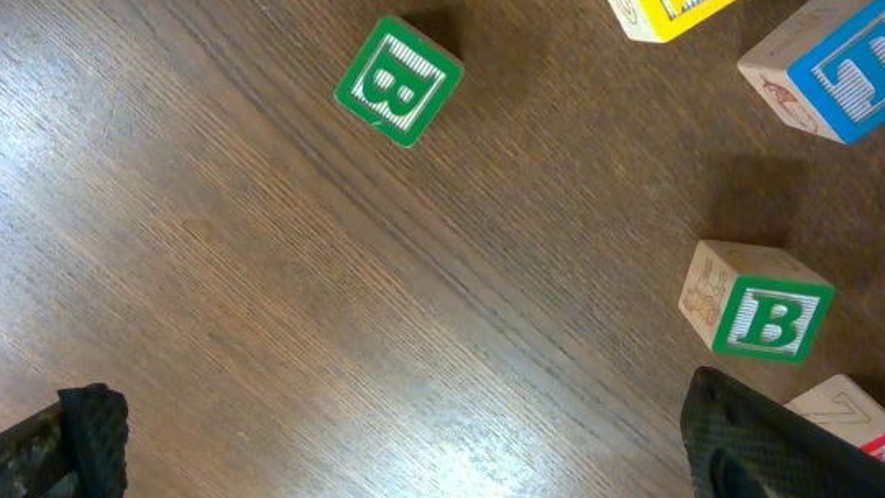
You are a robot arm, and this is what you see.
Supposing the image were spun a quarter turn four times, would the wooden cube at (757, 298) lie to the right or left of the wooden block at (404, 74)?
Right
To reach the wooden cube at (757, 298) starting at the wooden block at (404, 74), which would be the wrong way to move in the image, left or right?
Left
